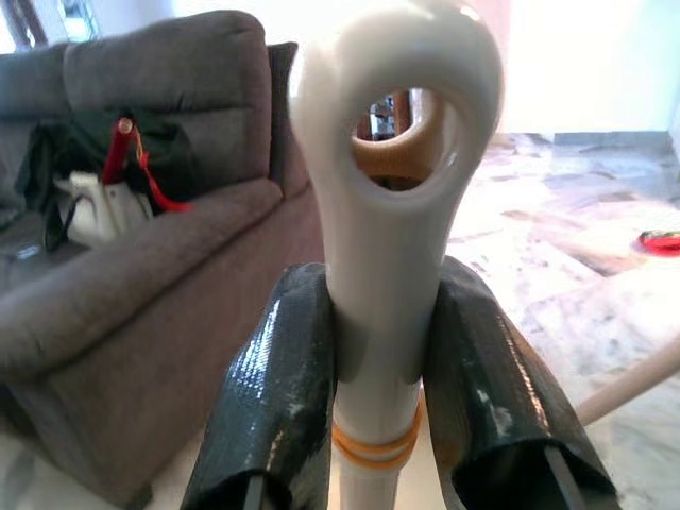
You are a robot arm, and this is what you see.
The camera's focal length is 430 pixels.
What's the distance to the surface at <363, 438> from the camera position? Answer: 0.099 m
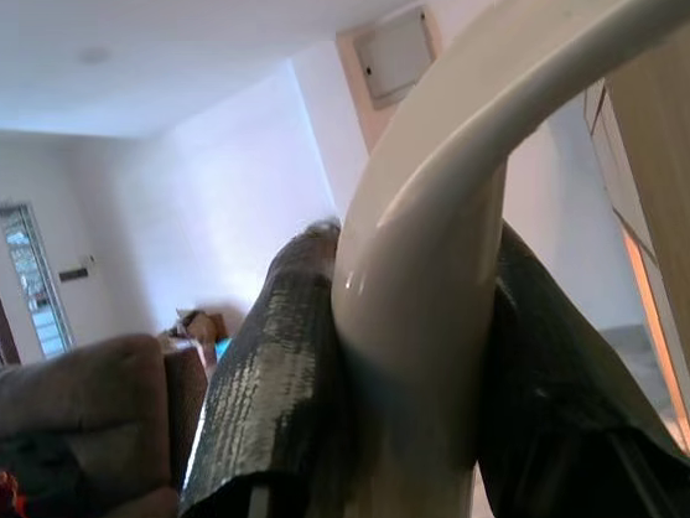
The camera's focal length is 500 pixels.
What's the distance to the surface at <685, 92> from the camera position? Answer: 0.788 m
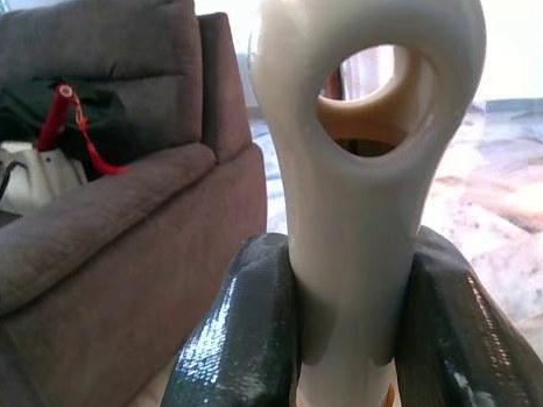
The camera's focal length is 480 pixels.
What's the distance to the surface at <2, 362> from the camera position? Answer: 0.859 m
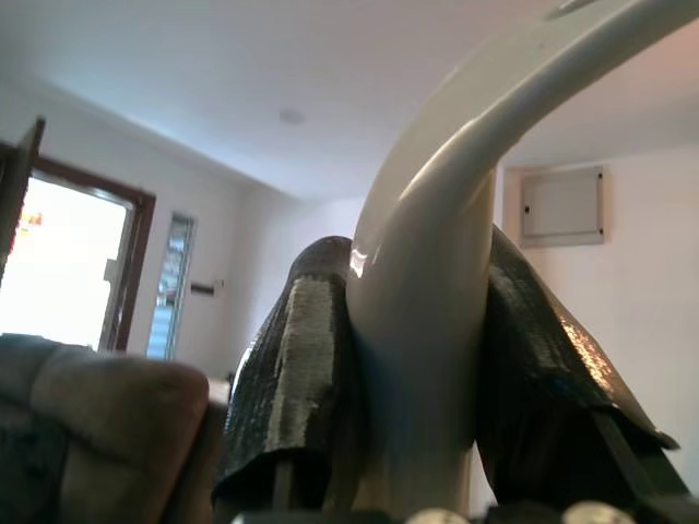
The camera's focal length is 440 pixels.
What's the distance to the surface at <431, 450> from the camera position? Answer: 0.071 m
